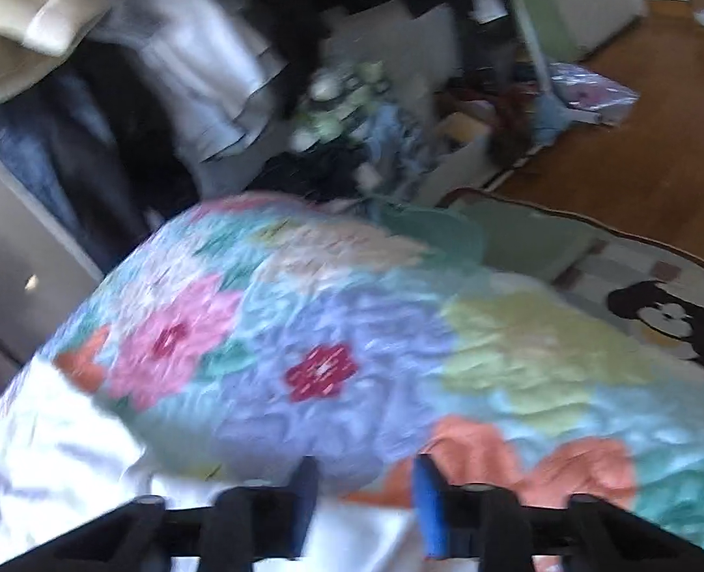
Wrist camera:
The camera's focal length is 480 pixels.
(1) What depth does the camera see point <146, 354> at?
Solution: It's 17.1 in away.
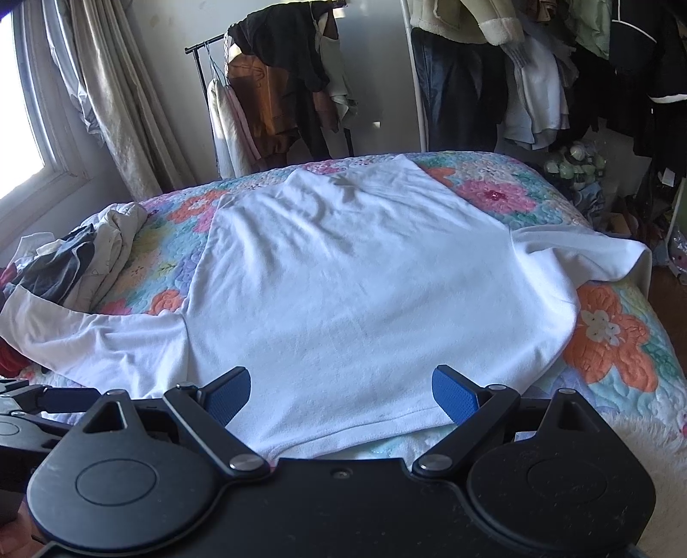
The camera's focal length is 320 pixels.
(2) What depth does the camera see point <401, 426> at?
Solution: It's 10.1 in away.
